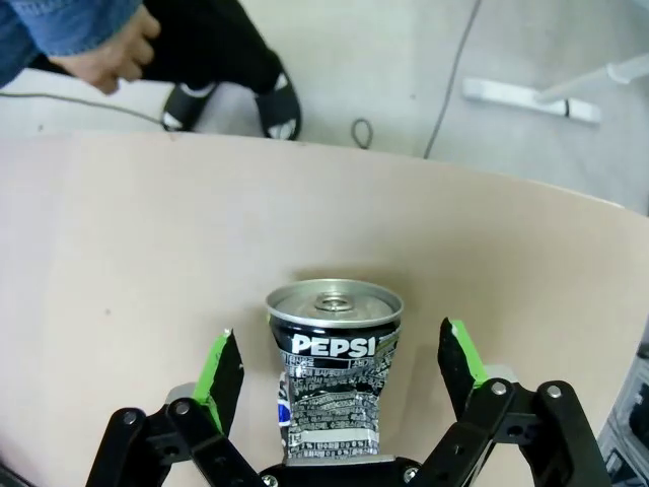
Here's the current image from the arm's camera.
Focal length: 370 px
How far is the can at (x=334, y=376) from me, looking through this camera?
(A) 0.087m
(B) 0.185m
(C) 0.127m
(C)
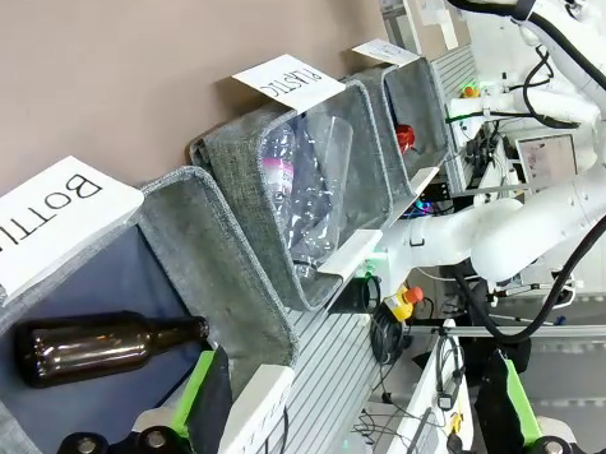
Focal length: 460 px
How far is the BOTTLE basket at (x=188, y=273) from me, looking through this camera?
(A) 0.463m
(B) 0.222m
(A)
